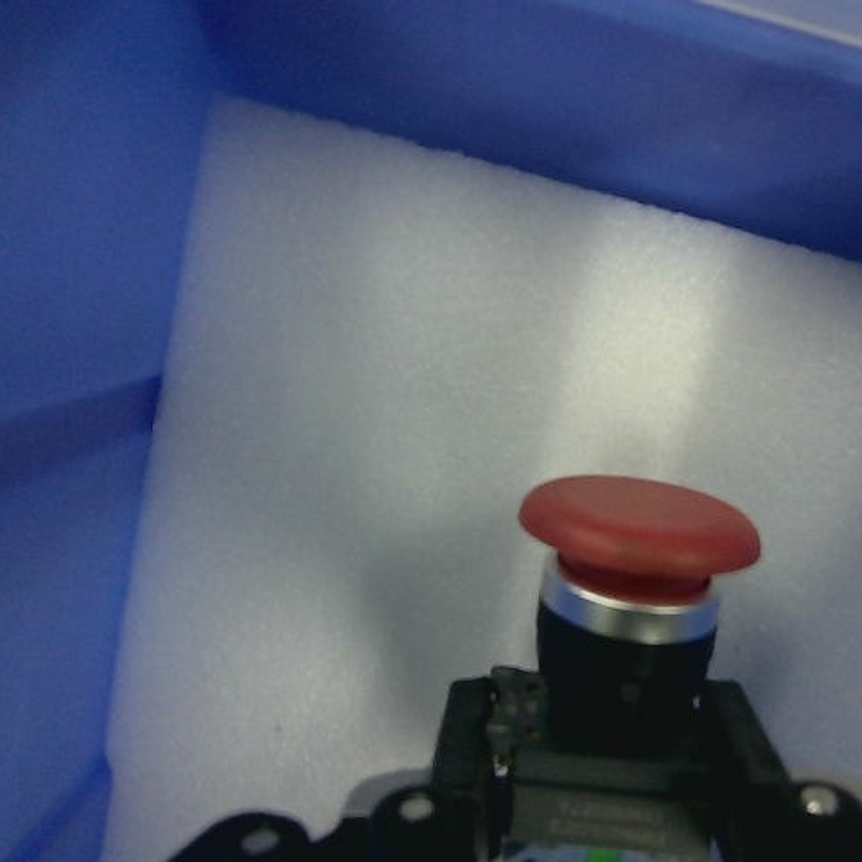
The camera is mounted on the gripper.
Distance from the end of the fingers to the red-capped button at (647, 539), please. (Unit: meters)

0.055 meters

